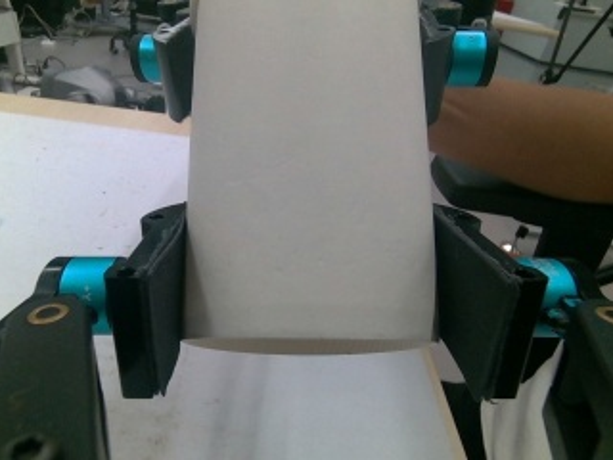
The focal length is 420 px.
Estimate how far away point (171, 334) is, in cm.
8.5
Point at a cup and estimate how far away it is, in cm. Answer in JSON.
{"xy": [303, 192], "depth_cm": 8.6}
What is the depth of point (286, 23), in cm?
9.0
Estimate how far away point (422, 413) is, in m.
0.22
